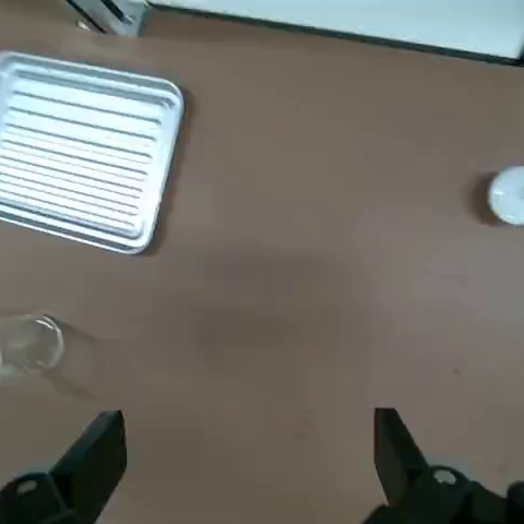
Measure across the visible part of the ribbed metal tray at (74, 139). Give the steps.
True size ~ 20.0 cm
Edge pixels: (51, 232), (90, 66)
Apparent size = sqrt((90 - 51)**2 + (232 - 66)**2) = 171 px
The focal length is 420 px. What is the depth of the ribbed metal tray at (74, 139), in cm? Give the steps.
Depth = focal length * true size / apparent size = 420 * 20.0 / 171 = 49.1 cm
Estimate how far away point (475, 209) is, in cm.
41.8
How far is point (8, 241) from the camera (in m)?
0.519
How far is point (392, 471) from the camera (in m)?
0.116
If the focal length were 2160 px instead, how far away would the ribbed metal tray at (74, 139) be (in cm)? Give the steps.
Depth = focal length * true size / apparent size = 2160 * 20.0 / 171 = 252.6 cm
